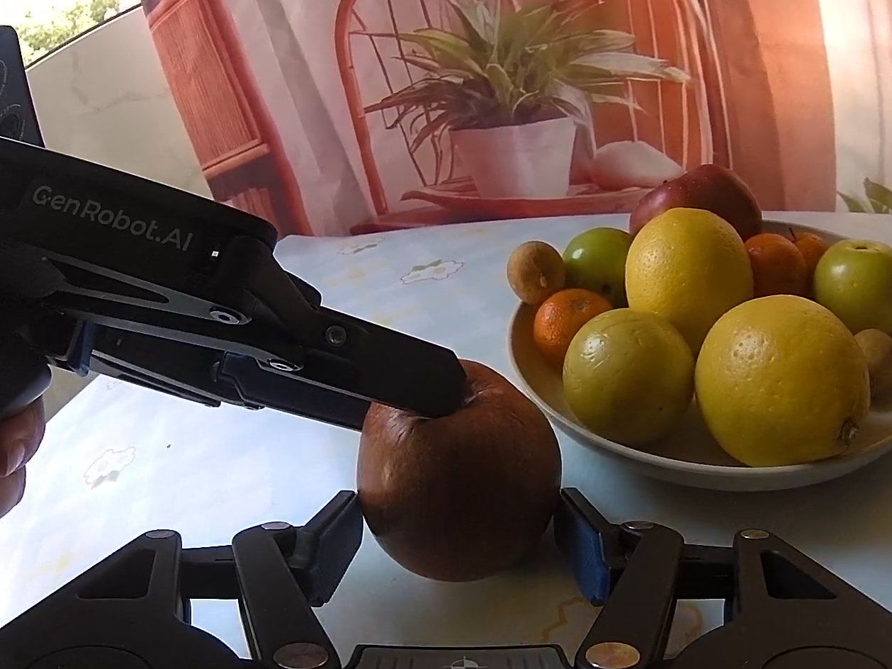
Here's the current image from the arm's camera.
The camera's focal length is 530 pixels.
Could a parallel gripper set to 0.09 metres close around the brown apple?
yes
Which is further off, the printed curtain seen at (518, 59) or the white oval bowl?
the printed curtain
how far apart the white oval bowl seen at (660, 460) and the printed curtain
~0.447 metres
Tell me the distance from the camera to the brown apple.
~0.117 metres
